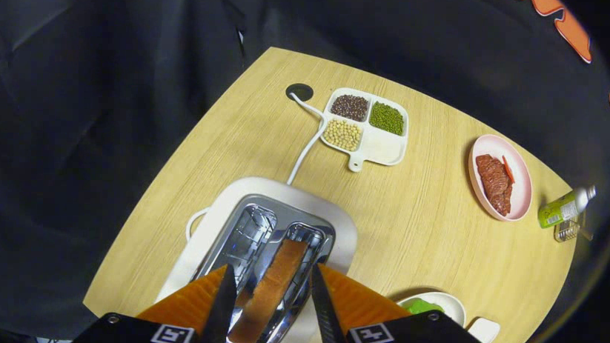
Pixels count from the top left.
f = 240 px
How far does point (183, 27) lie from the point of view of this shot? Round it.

51 cm

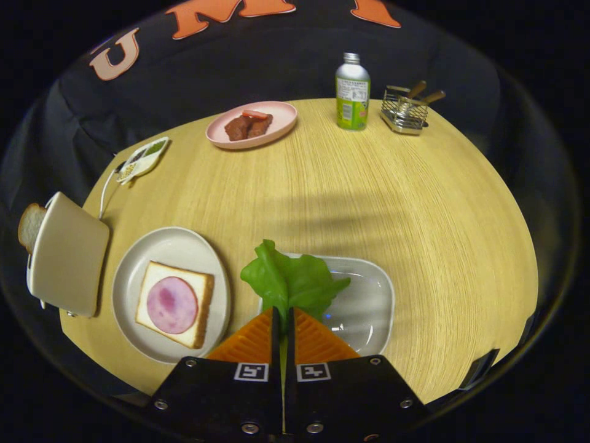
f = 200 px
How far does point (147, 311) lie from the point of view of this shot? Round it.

17 cm

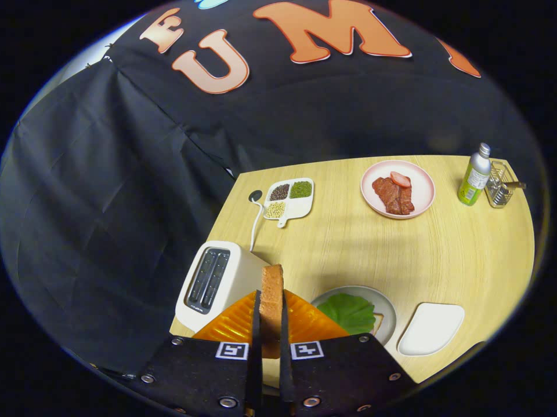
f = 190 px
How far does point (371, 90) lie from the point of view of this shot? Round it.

39 cm

